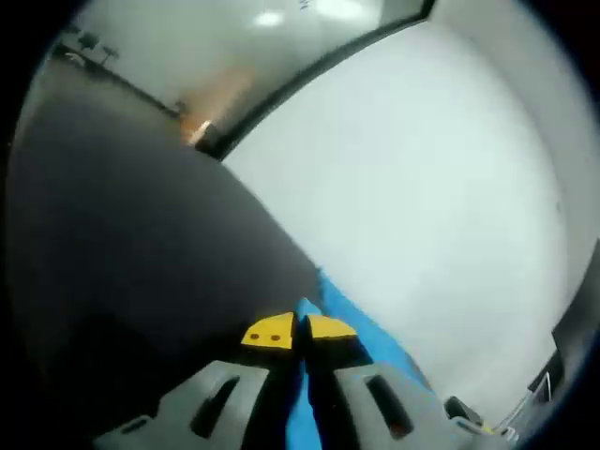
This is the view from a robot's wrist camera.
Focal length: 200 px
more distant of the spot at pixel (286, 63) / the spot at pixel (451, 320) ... The spot at pixel (451, 320).
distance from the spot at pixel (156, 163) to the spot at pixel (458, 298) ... 109 centimeters.
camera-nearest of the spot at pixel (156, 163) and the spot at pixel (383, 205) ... The spot at pixel (156, 163).
